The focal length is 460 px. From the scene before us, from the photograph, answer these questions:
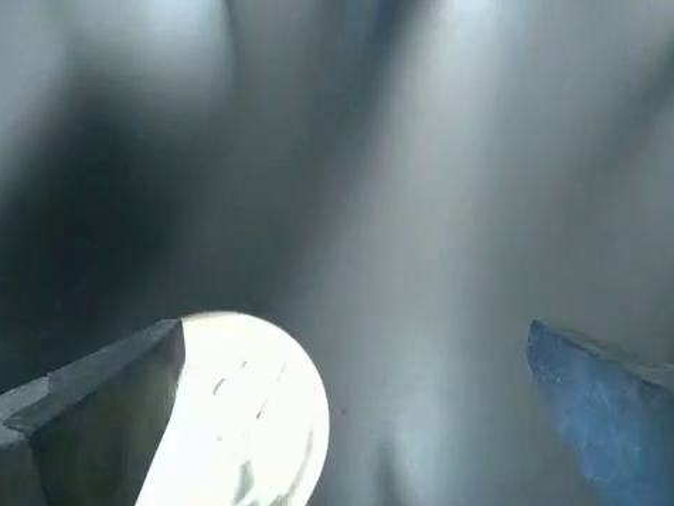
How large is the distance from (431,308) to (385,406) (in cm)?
5.5

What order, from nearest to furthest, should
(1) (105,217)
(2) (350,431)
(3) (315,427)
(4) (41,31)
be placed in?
(3) (315,427), (2) (350,431), (1) (105,217), (4) (41,31)

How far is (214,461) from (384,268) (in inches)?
5.09

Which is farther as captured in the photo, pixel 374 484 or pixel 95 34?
pixel 95 34

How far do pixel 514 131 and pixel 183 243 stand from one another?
218 millimetres

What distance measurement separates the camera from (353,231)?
25.6 centimetres

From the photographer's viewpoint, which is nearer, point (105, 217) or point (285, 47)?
point (105, 217)

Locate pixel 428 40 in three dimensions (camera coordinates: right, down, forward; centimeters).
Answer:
(6.8, -15.8, 34.5)

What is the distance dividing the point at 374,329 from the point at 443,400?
4.6cm

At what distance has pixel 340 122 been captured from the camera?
298 mm

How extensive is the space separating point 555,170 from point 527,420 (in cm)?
15.4

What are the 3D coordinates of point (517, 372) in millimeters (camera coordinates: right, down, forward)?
(86, 57, 221)

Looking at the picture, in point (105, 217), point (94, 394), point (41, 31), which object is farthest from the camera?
point (41, 31)

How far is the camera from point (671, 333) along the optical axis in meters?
0.23

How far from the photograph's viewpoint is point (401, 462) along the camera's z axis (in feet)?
0.65

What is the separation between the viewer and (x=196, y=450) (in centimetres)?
15.6

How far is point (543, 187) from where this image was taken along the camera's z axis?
279 mm

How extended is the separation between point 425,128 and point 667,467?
0.833 ft

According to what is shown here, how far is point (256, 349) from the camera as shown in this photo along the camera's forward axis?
0.18 metres

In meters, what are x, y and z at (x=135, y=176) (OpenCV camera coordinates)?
(-0.120, -0.045, 0.268)

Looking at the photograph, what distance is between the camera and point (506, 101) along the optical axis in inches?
12.39

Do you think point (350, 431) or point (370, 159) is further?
point (370, 159)

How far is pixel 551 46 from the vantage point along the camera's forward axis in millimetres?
348
